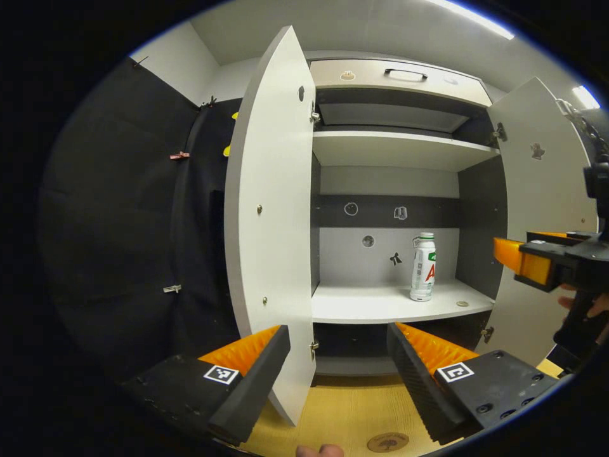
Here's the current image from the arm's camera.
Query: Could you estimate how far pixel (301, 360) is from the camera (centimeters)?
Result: It's 30 centimeters away.
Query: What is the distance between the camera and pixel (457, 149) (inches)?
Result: It's 15 inches away.
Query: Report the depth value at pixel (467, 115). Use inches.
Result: Roughly 14 inches from the viewpoint.
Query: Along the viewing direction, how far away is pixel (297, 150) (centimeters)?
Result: Roughly 31 centimeters from the viewpoint.
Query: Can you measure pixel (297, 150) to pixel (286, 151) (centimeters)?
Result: Approximately 6 centimeters.
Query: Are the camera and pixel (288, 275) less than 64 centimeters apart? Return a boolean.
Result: True
